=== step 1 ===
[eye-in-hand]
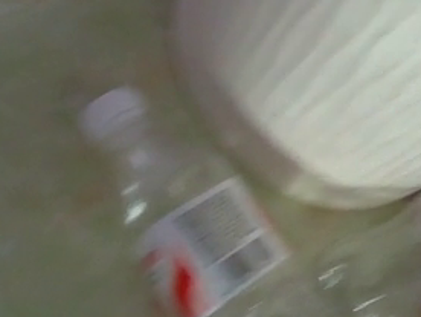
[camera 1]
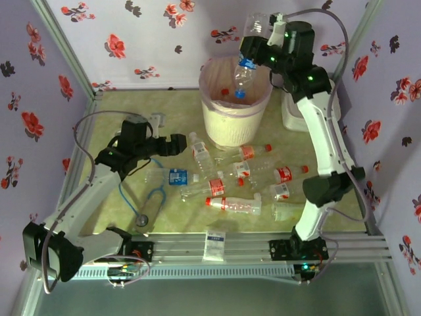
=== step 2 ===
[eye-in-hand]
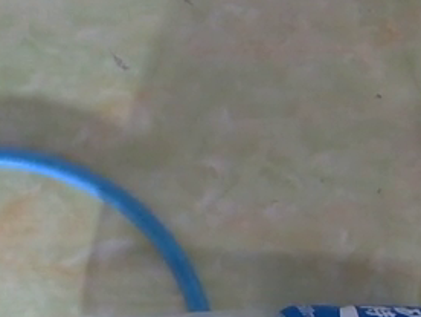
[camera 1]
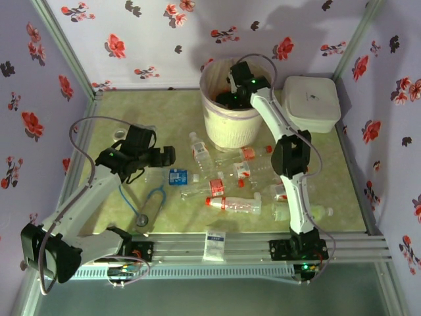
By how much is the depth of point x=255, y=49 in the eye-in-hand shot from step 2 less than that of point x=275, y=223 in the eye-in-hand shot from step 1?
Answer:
72 mm
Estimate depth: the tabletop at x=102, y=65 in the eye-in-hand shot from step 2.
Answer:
~289 mm
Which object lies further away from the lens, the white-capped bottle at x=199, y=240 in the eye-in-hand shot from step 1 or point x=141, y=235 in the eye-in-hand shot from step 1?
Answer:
point x=141, y=235 in the eye-in-hand shot from step 1
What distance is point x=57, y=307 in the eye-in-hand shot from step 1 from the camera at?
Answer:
~305 mm
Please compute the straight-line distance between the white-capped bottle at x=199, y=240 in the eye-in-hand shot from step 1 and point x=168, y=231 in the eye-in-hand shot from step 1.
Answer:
~15 mm
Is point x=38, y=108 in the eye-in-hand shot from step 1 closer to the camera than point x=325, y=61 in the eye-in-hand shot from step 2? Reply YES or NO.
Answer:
NO
